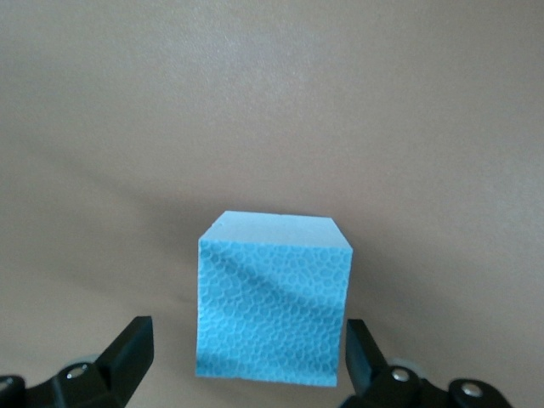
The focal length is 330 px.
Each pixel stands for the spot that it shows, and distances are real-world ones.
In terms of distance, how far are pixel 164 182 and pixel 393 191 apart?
0.13 m

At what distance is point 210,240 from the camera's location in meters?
0.13

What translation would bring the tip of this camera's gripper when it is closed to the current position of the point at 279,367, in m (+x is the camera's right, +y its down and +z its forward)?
(0.013, 0.006, -0.031)

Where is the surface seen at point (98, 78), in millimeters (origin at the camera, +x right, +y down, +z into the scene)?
(-95, -69, 176)

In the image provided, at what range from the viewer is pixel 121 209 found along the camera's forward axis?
0.19m

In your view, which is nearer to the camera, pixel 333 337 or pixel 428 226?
pixel 333 337

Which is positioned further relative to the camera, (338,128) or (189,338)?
(189,338)

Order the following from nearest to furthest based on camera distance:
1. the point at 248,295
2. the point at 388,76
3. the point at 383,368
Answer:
1. the point at 383,368
2. the point at 248,295
3. the point at 388,76

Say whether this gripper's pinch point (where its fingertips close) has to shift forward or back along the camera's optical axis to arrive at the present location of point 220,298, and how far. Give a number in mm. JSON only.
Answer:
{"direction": "back", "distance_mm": 34}

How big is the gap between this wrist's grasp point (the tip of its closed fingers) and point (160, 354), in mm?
76

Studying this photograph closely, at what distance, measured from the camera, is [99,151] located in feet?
0.60

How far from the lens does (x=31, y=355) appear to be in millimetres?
203

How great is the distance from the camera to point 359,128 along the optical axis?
176 mm

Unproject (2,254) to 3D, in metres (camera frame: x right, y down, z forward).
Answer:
(-0.161, 0.029, 0.193)

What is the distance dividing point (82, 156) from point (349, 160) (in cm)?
14.9

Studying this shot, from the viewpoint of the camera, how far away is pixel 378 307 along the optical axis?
0.628 ft

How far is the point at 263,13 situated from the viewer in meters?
0.17

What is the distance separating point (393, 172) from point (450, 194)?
34mm

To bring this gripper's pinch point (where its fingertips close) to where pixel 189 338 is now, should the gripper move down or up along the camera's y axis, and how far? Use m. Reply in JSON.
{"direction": "down", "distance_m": 0.021}

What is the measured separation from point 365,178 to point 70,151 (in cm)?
16.5

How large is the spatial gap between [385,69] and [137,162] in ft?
0.47

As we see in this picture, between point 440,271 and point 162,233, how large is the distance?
6.33 inches

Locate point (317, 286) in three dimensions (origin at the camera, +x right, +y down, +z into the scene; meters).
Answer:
(0.017, 0.032, 0.128)

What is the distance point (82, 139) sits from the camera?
0.18m

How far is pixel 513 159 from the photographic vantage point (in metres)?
0.18

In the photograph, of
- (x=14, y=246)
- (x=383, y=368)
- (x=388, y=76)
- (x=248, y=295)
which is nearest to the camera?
(x=383, y=368)

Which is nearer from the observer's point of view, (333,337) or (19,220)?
(333,337)
